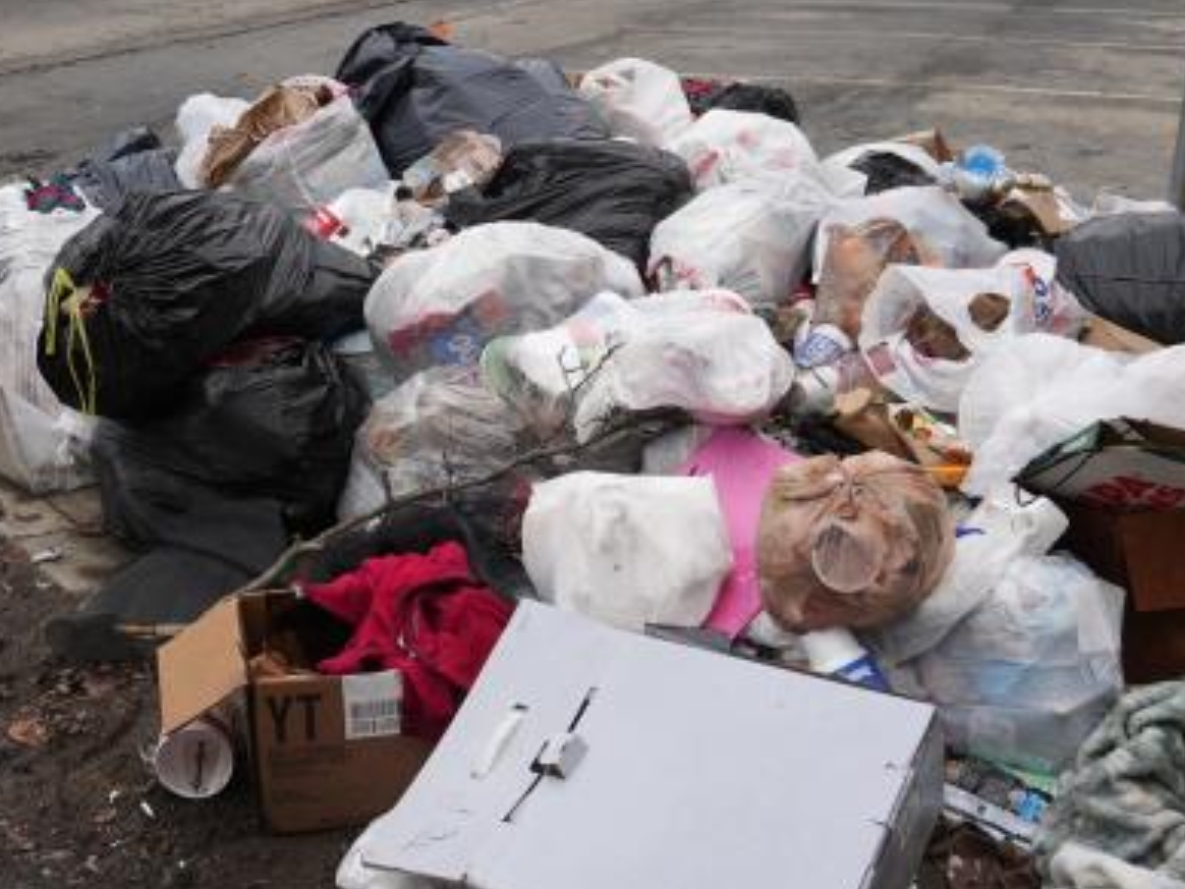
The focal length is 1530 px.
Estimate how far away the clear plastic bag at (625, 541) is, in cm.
281.6
